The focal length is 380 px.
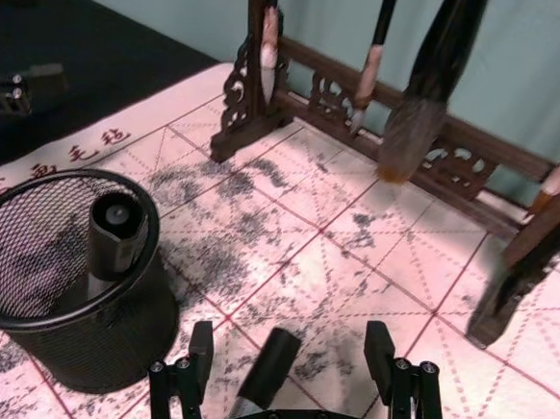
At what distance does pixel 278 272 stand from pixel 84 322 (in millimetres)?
142

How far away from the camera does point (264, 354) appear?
21.9cm

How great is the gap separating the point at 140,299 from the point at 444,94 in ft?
0.61

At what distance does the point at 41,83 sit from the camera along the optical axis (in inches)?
9.20

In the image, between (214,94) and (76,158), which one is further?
(214,94)

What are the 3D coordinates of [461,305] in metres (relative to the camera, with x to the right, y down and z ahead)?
(0.126, 0.067, 0.264)

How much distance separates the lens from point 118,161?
0.34 m

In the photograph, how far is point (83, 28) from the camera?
51.1 centimetres

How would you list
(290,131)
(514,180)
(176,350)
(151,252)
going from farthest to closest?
(290,131) > (514,180) > (176,350) > (151,252)

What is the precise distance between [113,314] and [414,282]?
0.20 metres

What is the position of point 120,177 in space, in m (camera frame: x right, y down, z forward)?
(-0.083, -0.017, 0.195)

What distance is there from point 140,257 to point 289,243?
0.14 meters

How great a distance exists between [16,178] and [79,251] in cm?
11.0

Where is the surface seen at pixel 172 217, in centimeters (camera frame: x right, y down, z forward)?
(-8.5, 0.7, 29.8)

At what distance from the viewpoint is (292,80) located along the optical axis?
0.37 m

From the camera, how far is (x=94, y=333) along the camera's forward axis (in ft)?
0.54

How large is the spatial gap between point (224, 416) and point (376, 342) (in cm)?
11.1

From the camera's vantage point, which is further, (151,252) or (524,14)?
(524,14)

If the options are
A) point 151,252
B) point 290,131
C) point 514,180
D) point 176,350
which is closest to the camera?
point 151,252

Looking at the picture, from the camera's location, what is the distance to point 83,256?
0.883ft

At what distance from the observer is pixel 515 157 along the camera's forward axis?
213 mm

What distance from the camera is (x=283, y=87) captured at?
319mm

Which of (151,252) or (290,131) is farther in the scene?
(290,131)
